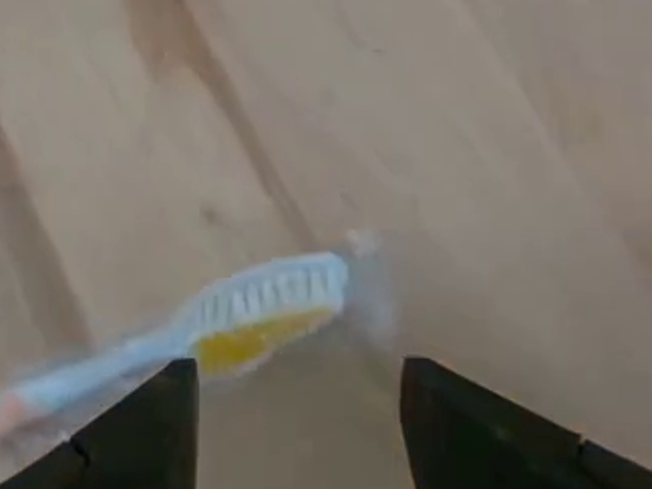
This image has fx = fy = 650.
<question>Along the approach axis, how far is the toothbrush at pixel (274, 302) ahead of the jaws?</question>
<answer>~1.4 cm</answer>
